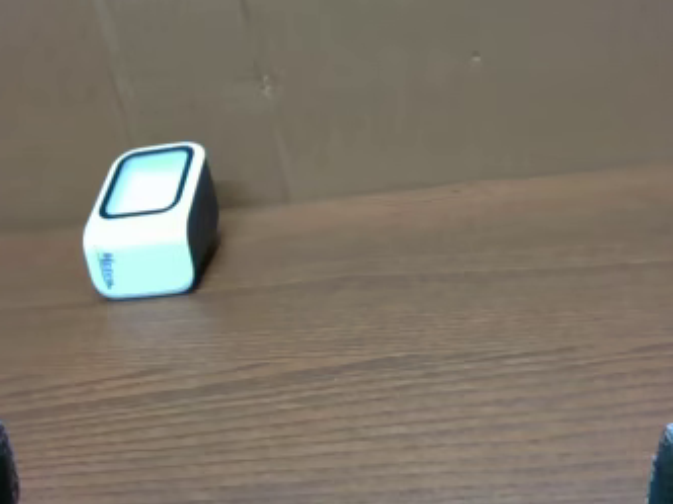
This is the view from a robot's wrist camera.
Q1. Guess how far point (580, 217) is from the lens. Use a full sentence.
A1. From the lens, point (580, 217) is about 20.7 inches away.

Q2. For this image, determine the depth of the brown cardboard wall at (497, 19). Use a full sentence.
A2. From the lens, the brown cardboard wall at (497, 19) is about 21.7 inches away.

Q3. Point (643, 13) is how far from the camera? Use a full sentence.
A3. The range from the camera to point (643, 13) is 21.0 inches.

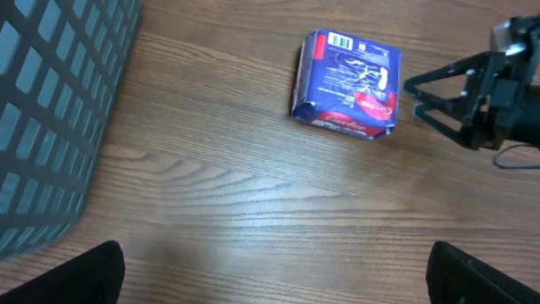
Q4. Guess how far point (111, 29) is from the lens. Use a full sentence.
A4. From the lens, point (111, 29) is about 11.2 inches away.

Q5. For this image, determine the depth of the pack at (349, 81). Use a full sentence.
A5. From the lens, the pack at (349, 81) is about 14.2 inches away.

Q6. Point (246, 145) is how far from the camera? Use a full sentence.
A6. The range from the camera to point (246, 145) is 14.8 inches.

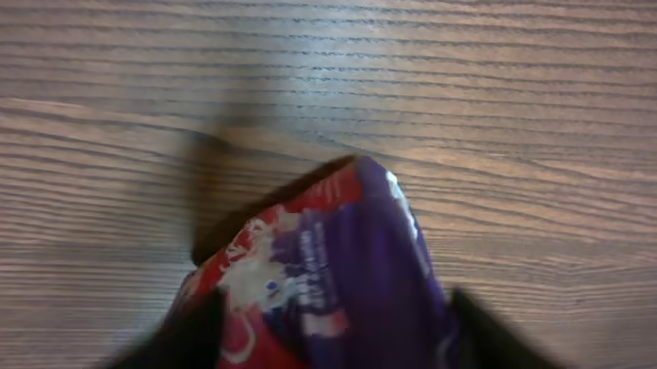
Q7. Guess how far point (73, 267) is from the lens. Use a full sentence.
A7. From the lens, point (73, 267) is about 7.1 inches away.

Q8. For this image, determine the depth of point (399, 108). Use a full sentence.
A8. From the lens, point (399, 108) is about 7.6 inches away.

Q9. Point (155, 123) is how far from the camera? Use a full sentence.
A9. The range from the camera to point (155, 123) is 6.7 inches.

